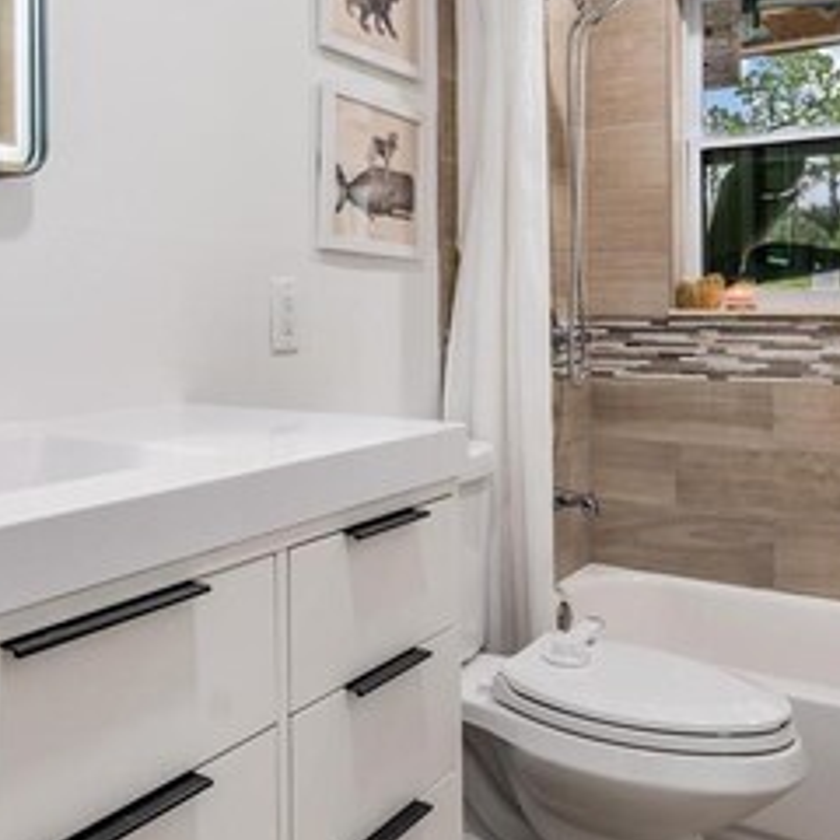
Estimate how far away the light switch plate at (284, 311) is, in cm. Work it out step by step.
Opposite edges: (284, 276), (284, 356)
Actual span ≈ 14.2 cm
Apparent span = 356 − 276 = 80 px
Focal length ≈ 1060 px
Distance = focal length × actual span ÷ apparent span = 1060 × 14.2 ÷ 80 = 188.2 cm
